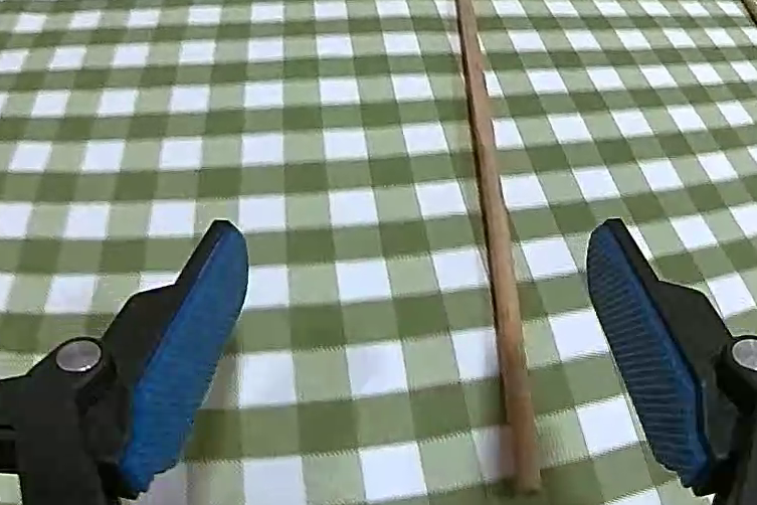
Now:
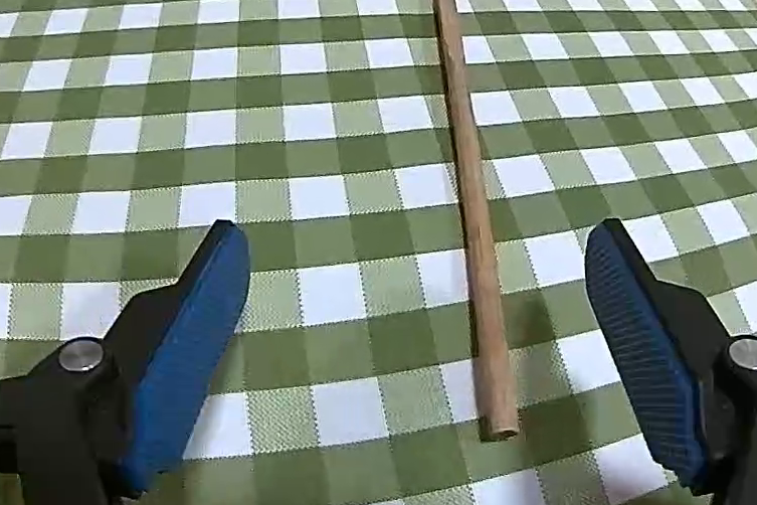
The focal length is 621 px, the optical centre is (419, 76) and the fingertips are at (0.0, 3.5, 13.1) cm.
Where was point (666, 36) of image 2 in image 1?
[684, 112]
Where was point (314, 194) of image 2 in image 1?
[357, 275]
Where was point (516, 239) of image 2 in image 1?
[540, 317]
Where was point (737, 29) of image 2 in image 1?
[753, 100]
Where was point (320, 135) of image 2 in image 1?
[363, 221]
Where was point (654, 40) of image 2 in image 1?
[673, 117]
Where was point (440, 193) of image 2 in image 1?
[473, 275]
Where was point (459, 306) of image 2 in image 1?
[489, 379]
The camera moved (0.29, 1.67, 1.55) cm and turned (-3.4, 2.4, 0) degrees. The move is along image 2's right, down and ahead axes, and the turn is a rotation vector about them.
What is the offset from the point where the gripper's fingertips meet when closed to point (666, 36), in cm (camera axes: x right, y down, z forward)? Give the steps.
Same point in image 1: (684, 112)
Lens distortion: too large to triangulate
Depth ≈ 23.8 cm
Right of the camera ≈ 10.0 cm
Down from the camera ≈ -1.6 cm
Offset = (right, down, depth) − fingertips = (10.0, -1.6, 23.8) − (0.0, 3.5, 13.1) = (10.0, -5.1, 10.7) cm
Between the fingers? no
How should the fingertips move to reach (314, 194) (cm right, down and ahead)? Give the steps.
Same point in image 1: (357, 275)
Lens distortion: too large to triangulate
Depth ≈ 15.7 cm
Right of the camera = (x − centre x) × depth ÷ focal length = (314 − 419) × 15.7 ÷ 621 = -2.7 cm
Down from the camera = (y − centre y) × depth ÷ focal length = (194 − 76) × 15.7 ÷ 621 = 3.0 cm
Offset = (right, down, depth) − fingertips = (-2.7, 3.0, 15.7) − (0.0, 3.5, 13.1) = (-2.7, -0.5, 2.6) cm
Between the fingers? no
